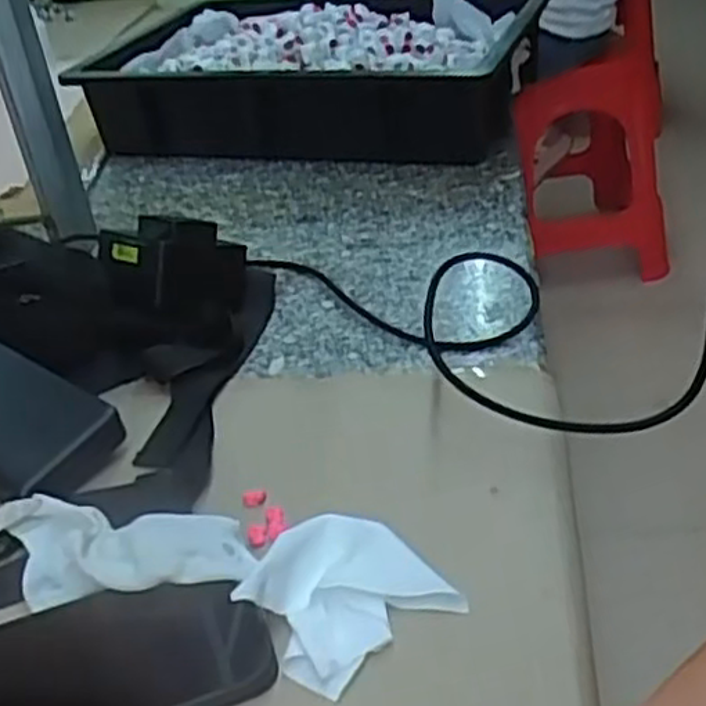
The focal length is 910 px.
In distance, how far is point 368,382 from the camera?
554 mm

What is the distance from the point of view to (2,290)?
59.3 cm

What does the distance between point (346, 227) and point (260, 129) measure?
190mm

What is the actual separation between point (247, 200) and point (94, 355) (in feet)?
1.01

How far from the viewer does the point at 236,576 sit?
420 millimetres

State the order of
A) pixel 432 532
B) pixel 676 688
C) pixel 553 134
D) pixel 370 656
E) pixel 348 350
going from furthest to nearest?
pixel 553 134 > pixel 348 350 > pixel 432 532 > pixel 370 656 > pixel 676 688

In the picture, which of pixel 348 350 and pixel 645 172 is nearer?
pixel 348 350

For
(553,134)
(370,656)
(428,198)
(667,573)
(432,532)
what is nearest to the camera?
(370,656)

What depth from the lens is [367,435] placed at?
50.7 cm

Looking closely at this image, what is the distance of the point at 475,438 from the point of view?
0.48 m

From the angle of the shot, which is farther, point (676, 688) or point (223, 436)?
point (223, 436)

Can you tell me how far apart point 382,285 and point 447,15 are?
1.587ft

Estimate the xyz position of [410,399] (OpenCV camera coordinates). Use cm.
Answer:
(3.4, 2.7, 53.0)

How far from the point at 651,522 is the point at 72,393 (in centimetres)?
102.9

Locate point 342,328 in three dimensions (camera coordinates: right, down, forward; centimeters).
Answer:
(-0.7, -1.6, 61.1)

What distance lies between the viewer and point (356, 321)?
61.6 cm

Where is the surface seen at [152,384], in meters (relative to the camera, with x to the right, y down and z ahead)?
(-0.126, 0.020, 0.575)

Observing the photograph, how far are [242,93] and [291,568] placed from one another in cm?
58.9

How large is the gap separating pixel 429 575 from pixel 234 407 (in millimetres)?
186

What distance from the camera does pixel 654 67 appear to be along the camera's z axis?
2712mm

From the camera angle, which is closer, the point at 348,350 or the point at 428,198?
the point at 348,350

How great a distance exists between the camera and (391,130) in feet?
2.73

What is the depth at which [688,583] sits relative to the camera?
1.33 meters
